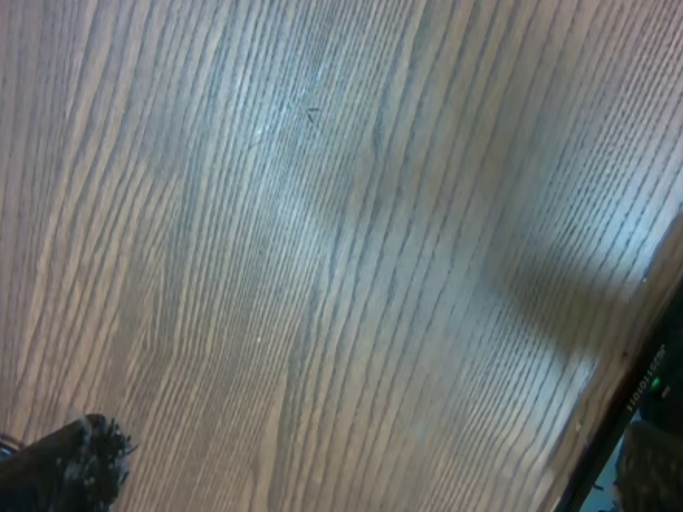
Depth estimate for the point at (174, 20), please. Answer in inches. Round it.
11 inches.
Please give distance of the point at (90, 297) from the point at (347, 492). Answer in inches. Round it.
8 inches.
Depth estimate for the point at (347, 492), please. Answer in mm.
342 millimeters.
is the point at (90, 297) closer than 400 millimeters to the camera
Yes.
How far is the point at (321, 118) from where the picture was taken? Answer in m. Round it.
0.28 meters.
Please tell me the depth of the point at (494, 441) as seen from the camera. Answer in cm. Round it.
32 centimeters.
